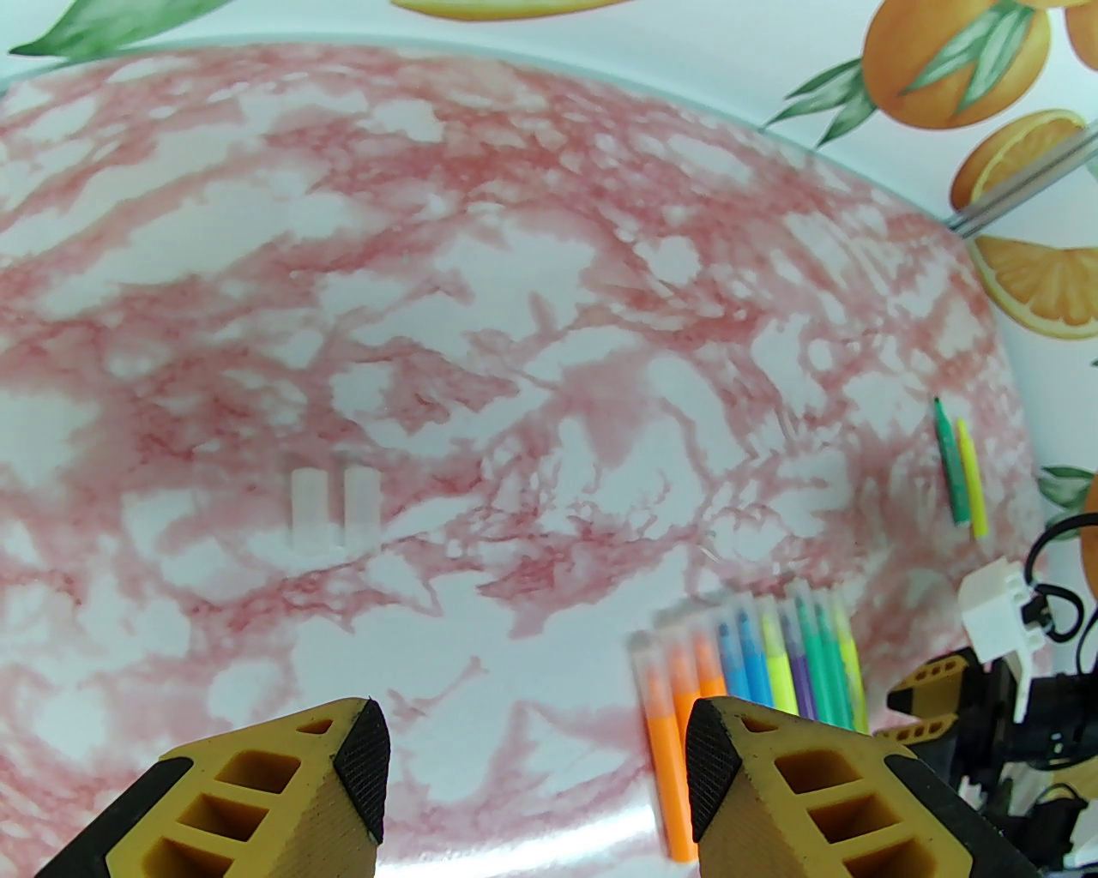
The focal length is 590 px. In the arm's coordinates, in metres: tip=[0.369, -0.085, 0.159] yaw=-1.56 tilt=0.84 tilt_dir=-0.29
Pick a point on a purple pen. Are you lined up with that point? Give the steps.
Purple pen: at (794, 645)
Spot straight below the gripper: (389, 657)
Gap right in the picture ≈ 0.223 m
Gap up in the picture ≈ -0.006 m (measured parallel to the ground, though from here the point appears above the landing spot)
Picture right, in the arm's axes = (cos(yaw), sin(yaw)) = (cos(-1.56), sin(-1.56)) = (0.011, -1.000)
Picture up, in the arm's axes = (-sin(yaw), cos(yaw)) = (1.000, 0.011)
Move = gap right * picture right + gap up * picture up = 0.223 * (0.011, -1.000) + (-0.006) * (1.000, 0.011) = (-0.004, -0.223) m
Goal = tip + move = (0.369, -0.085) + (-0.004, -0.223) = (0.365, -0.308) m
Distance to move = sqrt((-0.004)^2 + (-0.223)^2) = 0.223 m
Lined up (within 0.02 m)? 0.223 >= 0.02, so no
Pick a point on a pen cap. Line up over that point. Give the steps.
Pen cap: at (649, 669)
Spot straight below the gripper: (389, 657)
Gap right in the picture ≈ 0.125 m
Gap up in the picture ≈ -0.008 m
Picture right, in the arm's axes = (cos(yaw), sin(yaw)) = (cos(-1.56), sin(-1.56)) = (0.011, -1.000)
Picture up, in the arm's axes = (-sin(yaw), cos(yaw)) = (1.000, 0.011)
Move = gap right * picture right + gap up * picture up = 0.125 * (0.011, -1.000) + (-0.008) * (1.000, 0.011) = (-0.007, -0.125) m
Goal = tip + move = (0.369, -0.085) + (-0.007, -0.125) = (0.362, -0.210) m
Distance to move = sqrt((-0.007)^2 + (-0.125)^2) = 0.125 m
Lined up already (within 0.02 m)? 0.125 >= 0.02, so no
